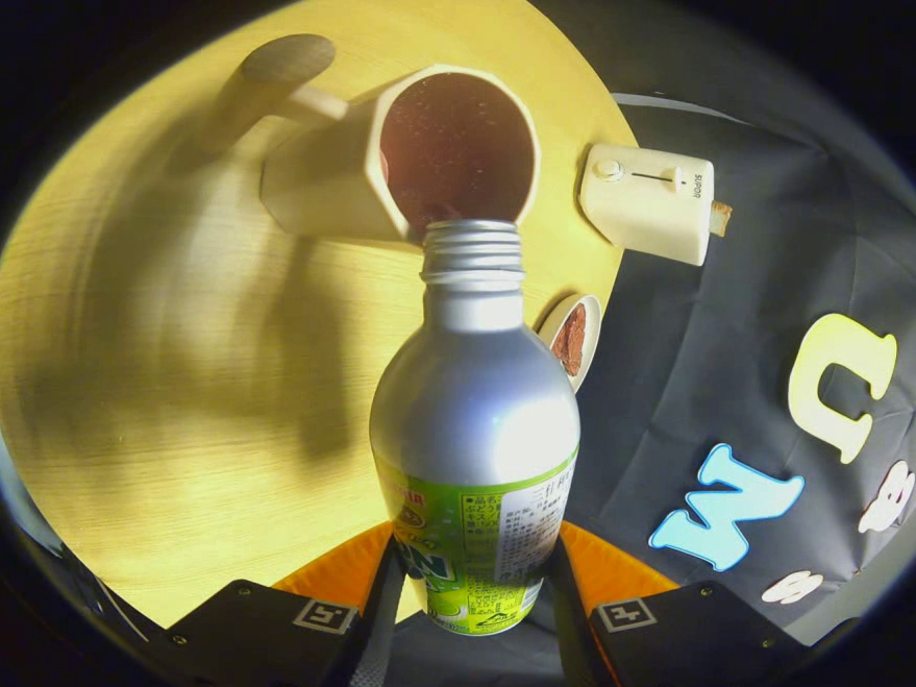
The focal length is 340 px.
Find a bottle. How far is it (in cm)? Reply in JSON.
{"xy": [474, 410], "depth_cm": 7.8}
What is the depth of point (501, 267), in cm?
8.1
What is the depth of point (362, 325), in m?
0.236
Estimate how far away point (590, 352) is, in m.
0.562
